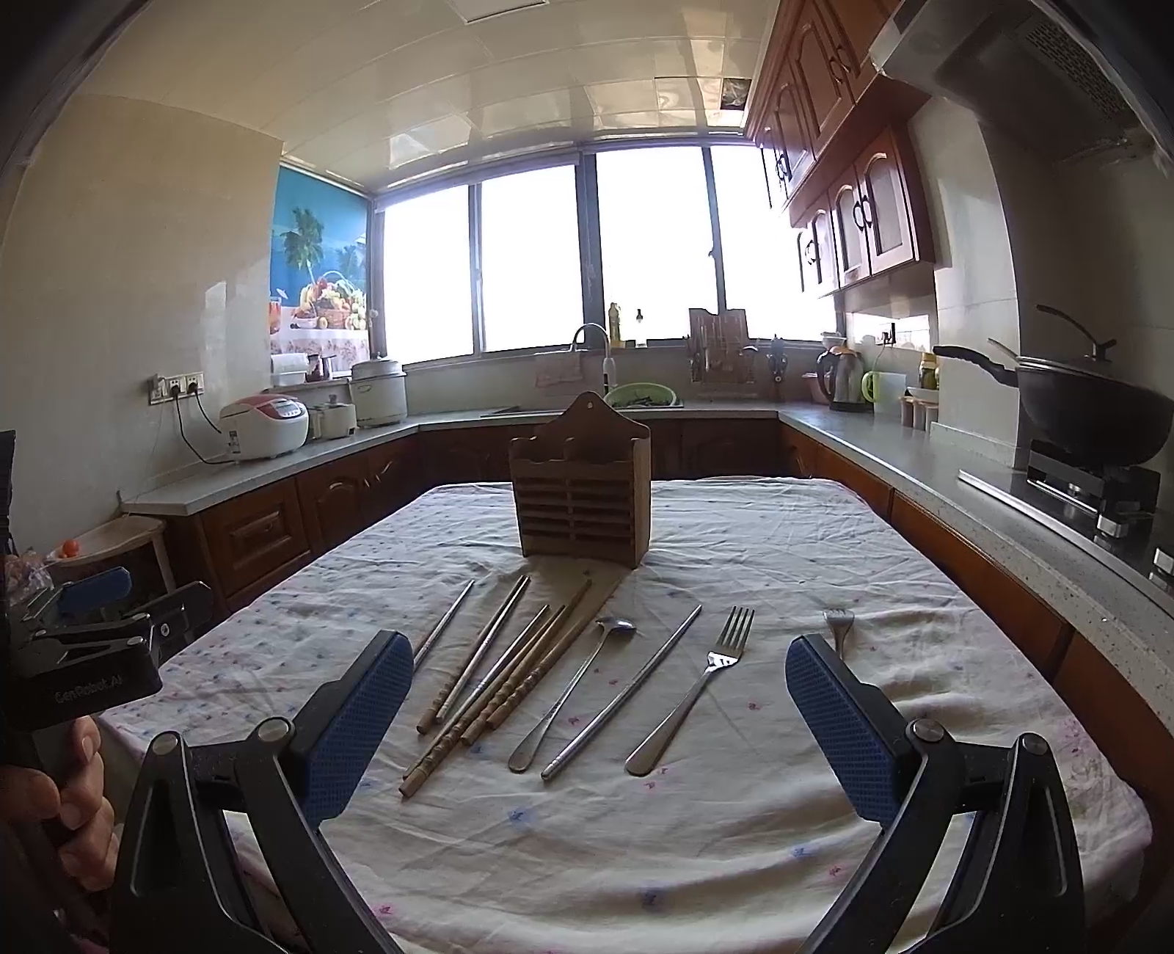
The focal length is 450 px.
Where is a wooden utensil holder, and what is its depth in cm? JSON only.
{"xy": [582, 488], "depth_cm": 48.4}
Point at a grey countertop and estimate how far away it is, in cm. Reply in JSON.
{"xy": [953, 470], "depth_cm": 60.6}
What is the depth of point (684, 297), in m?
2.136
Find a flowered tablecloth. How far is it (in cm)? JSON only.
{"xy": [734, 844], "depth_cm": 16.5}
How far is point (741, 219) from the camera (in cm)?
196.3
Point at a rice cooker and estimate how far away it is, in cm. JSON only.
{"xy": [263, 425], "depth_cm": 114.7}
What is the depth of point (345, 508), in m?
1.347
